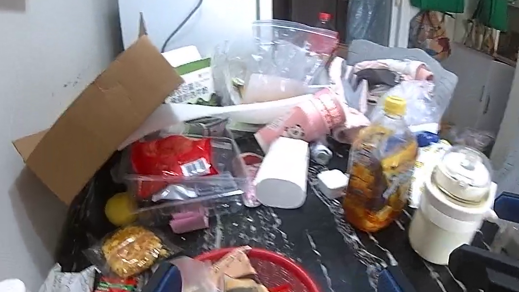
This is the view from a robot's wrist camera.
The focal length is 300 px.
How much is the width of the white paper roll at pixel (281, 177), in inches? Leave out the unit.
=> 3.1
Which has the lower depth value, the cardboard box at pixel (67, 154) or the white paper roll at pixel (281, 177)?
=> cardboard box
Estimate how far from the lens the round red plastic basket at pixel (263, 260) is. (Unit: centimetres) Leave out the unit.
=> 33.4
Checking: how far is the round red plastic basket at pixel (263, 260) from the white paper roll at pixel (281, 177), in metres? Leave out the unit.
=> 0.156
